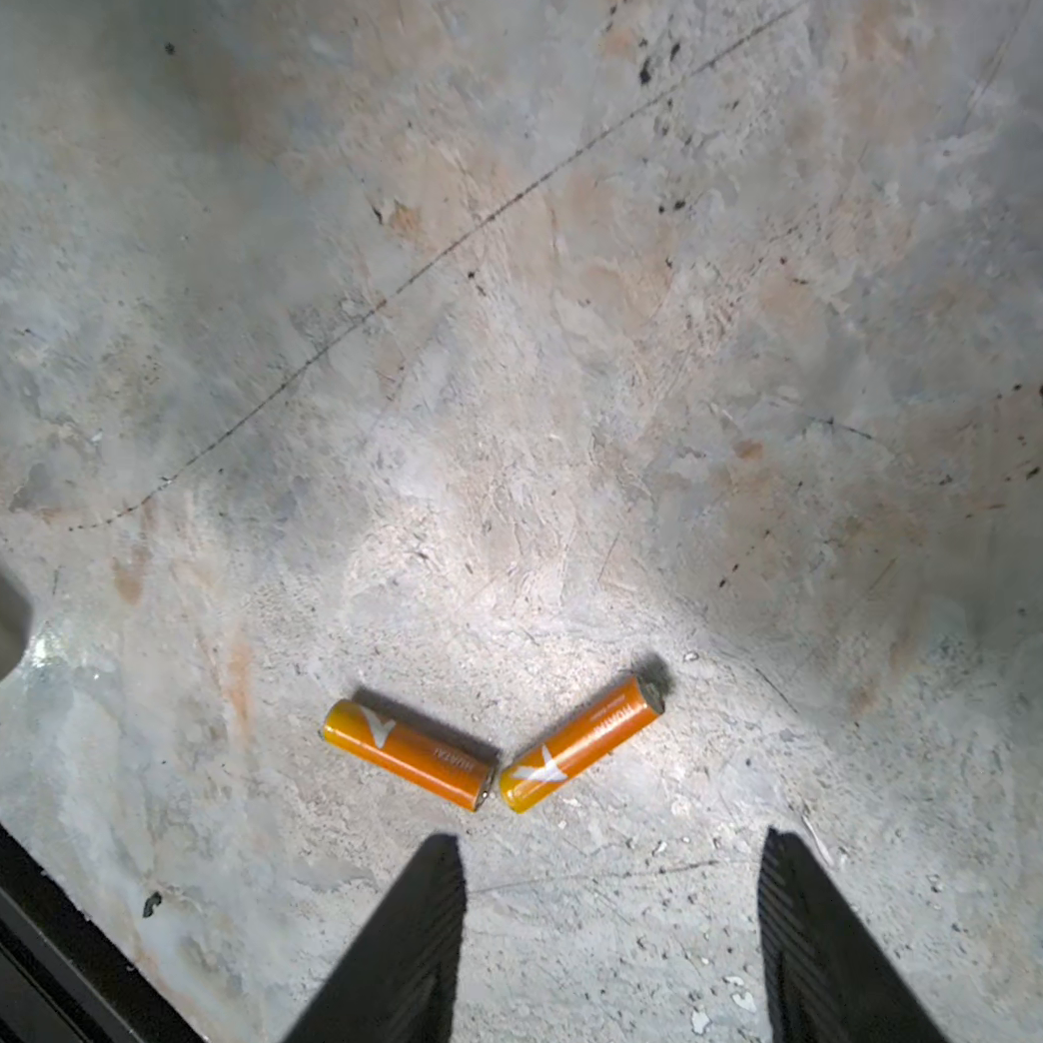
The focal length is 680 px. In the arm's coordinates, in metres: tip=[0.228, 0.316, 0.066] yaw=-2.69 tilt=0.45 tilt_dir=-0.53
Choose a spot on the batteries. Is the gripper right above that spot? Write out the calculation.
Batteries: pixel (412, 737)
Where the gripper would land: (664, 707)
Offset right in the image: about -0.062 m
Offset up in the image: about -0.013 m
Image right, in the arm's axes = (cos(yaw), sin(yaw)) = (cos(-2.69), sin(-2.69)) = (-0.900, -0.436)
Image up, in the arm's axes = (-sin(yaw), cos(yaw)) = (0.436, -0.900)
Move = offset right * image right + offset up * image up = -0.062 * (-0.900, -0.436) + (-0.013) * (0.436, -0.900) = (0.050, 0.039) m
Goal = tip + move = (0.228, 0.316) + (0.050, 0.039) = (0.278, 0.355) m
Distance to move = sqrt(0.050^2 + 0.039^2) = 0.063 m
Lined up (within 0.02 m)? 0.063 >= 0.02, so no
